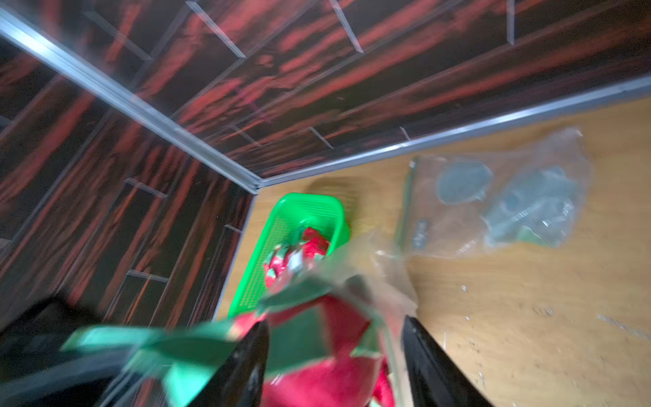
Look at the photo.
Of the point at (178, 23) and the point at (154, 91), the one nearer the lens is the point at (178, 23).
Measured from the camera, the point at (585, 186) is 36.8 centimeters away.
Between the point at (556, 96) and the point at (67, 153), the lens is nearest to the point at (556, 96).
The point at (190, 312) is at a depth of 79.2 centimeters.
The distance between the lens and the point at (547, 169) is 38.1 centimeters.
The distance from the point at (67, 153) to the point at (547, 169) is 107.4 centimeters.
